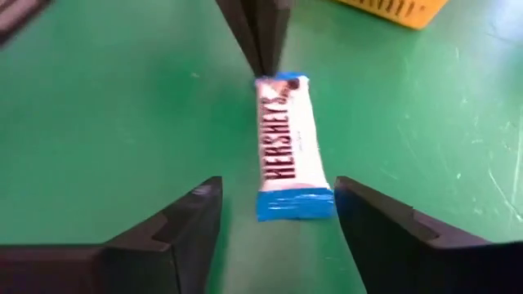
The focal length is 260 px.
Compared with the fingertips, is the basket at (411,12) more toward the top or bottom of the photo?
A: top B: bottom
A
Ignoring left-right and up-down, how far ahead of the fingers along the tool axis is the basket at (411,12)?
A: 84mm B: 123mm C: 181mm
B
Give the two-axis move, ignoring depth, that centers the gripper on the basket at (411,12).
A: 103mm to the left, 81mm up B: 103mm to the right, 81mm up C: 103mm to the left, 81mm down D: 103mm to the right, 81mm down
B
